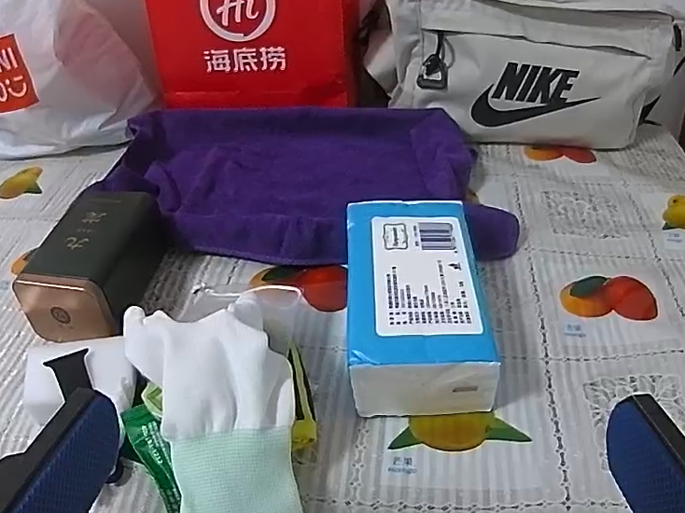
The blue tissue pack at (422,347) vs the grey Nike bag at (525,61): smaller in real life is the blue tissue pack.
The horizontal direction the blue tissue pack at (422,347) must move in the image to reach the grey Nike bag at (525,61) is right.
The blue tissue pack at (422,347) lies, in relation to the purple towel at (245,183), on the right side of it in the image.
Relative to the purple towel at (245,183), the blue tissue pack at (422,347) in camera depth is closer.
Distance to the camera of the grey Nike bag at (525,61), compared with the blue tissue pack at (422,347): farther.
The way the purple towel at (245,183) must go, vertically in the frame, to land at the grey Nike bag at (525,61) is up.
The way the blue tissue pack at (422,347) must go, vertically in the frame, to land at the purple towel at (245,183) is up.
